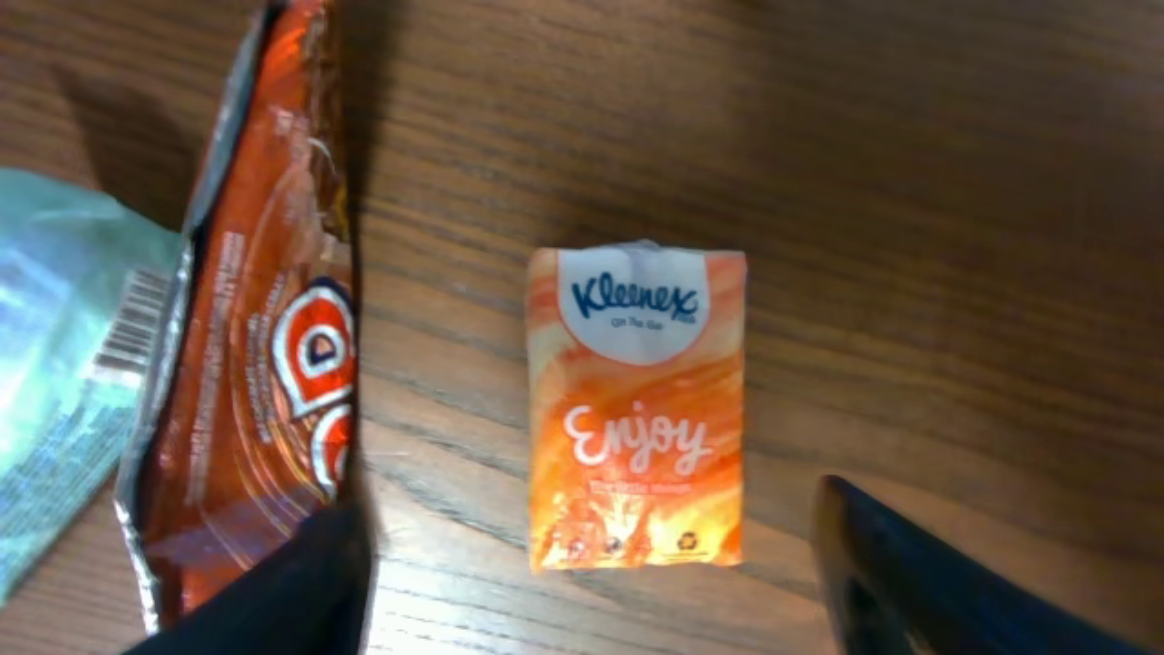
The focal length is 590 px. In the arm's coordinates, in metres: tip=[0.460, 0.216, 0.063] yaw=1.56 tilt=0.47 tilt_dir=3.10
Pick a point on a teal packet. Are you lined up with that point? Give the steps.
Teal packet: pixel (86, 255)
Going straight down, the gripper lands at: (572, 462)
Gap right in the picture ≈ -0.107 m
Gap up in the picture ≈ 0.050 m
Picture right, in the arm's axes = (cos(yaw), sin(yaw)) = (cos(1.56), sin(1.56)) = (0.011, 1.000)
Picture up, in the arm's axes = (-sin(yaw), cos(yaw)) = (-1.000, 0.011)
Move = gap right × picture right + gap up × picture up = -0.107 × (0.011, 1.000) + 0.050 × (-1.000, 0.011) = (-0.051, -0.106) m
New position = tip + move = (0.460, 0.216) + (-0.051, -0.106) = (0.409, 0.110) m
Distance to move = √((-0.051)² + (-0.106)²) = 0.118 m
Lined up (within 0.02 m)? 0.118 ≥ 0.02, so no
